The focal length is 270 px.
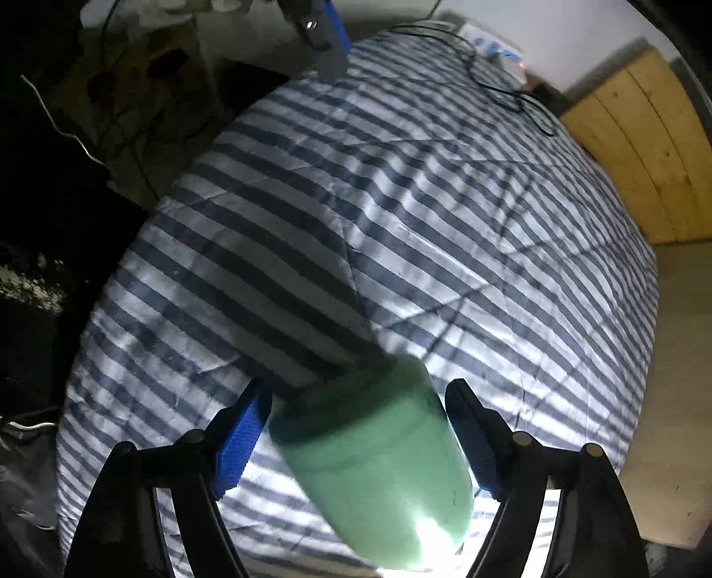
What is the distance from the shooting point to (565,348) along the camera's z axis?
194 mm

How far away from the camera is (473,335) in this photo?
169 millimetres

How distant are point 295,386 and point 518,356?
6.22 inches

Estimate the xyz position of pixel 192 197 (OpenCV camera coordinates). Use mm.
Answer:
(-101, -68, 136)

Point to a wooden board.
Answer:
(645, 146)

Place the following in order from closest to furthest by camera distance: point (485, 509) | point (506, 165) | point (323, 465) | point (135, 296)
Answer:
point (323, 465)
point (135, 296)
point (485, 509)
point (506, 165)

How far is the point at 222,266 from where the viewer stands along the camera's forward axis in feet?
0.452

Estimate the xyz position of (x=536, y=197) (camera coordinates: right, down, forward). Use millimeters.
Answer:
(168, -104, 203)

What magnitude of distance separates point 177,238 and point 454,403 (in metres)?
0.169

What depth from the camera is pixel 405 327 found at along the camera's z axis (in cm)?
15.8

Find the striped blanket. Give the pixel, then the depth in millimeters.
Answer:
[423,231], 168 millimeters

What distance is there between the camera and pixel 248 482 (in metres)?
0.128

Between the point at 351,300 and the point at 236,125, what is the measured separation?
0.148 metres

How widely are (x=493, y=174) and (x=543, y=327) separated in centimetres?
13.5

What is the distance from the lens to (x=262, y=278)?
14.3 cm

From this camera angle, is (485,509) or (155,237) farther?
(485,509)

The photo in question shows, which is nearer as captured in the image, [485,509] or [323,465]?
[323,465]

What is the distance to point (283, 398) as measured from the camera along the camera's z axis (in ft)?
0.454

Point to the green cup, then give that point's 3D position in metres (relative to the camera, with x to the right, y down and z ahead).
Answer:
(374, 463), at (0.006, 0.055, 0.087)

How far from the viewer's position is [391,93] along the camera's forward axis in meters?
0.177
